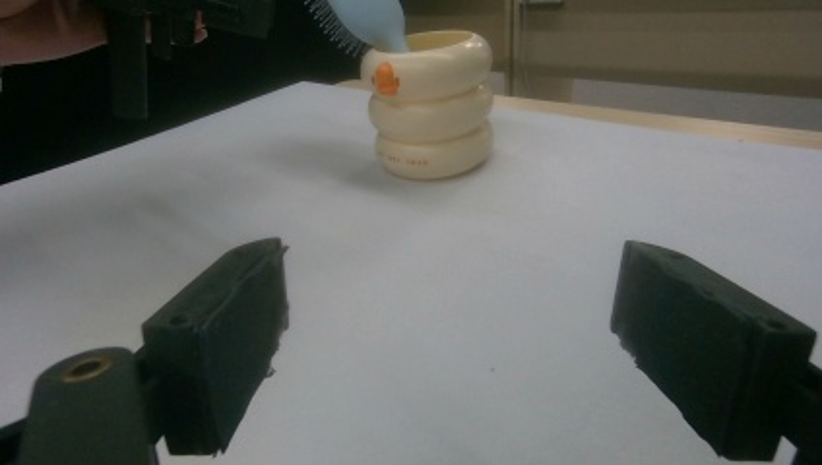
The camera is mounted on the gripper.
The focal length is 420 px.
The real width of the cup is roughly 9.6 centimeters.
